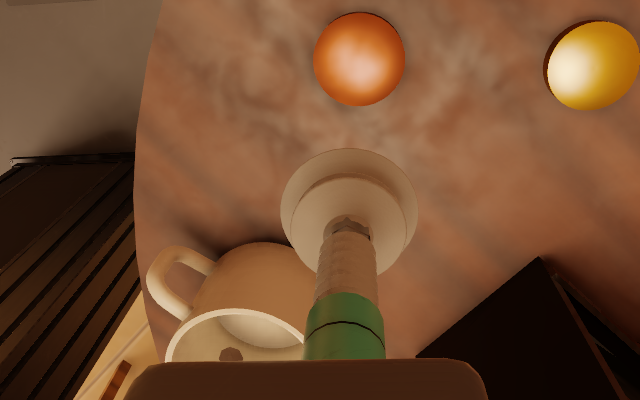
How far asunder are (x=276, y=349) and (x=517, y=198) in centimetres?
21.2

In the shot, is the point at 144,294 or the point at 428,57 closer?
the point at 428,57

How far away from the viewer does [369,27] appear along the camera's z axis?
1.134 ft

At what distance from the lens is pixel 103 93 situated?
3.016 feet

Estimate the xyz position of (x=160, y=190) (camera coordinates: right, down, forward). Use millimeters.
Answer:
(-113, -7, 415)

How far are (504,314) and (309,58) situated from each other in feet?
0.698

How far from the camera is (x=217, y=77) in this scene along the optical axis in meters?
0.379

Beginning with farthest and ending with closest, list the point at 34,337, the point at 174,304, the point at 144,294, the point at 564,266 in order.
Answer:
the point at 34,337 → the point at 144,294 → the point at 564,266 → the point at 174,304

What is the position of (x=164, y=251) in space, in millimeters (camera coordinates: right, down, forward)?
(-103, 34, 386)

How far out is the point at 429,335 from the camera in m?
0.443

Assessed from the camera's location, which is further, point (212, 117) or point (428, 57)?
point (212, 117)

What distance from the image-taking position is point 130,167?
3.016 ft

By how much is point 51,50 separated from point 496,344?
0.806m

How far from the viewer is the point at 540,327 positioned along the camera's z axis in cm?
35.6

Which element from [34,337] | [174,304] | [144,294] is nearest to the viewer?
[174,304]

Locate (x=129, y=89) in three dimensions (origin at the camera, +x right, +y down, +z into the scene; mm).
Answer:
(-298, -173, 914)

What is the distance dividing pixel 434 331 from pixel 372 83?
0.198 m

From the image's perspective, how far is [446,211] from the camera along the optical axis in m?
0.401

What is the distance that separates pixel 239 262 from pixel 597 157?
244mm

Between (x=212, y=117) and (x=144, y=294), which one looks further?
(x=144, y=294)

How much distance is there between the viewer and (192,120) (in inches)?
15.43

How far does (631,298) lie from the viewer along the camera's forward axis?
1.361 feet

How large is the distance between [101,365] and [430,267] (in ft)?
4.170
